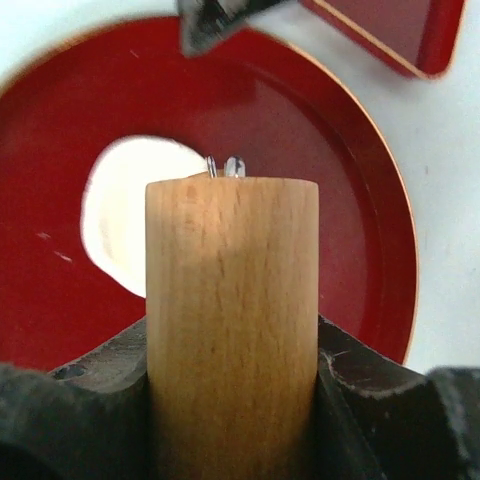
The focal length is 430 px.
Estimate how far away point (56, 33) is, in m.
0.227
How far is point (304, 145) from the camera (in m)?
0.293
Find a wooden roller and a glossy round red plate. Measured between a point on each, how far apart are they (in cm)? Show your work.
Wooden roller: at (230, 225), depth ~ 7.5 cm
Glossy round red plate: at (15, 302), depth ~ 21.5 cm
Difference in the image plane ~ 11.5 cm
Depth difference = 21.5 - 7.5 = 14.0 cm
Total distance = sqrt(difference in the image plane**2 + depth difference**2) = sqrt(11.5**2 + 14.0**2) = 18.1 cm
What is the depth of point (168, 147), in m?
0.249
